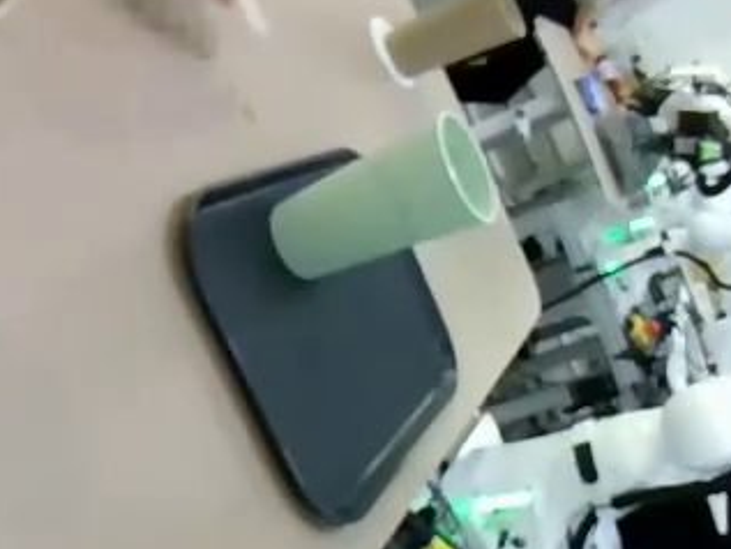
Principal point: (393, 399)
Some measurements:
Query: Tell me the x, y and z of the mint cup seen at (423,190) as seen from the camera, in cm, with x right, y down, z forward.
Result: (1.8, -14.5, 56.6)
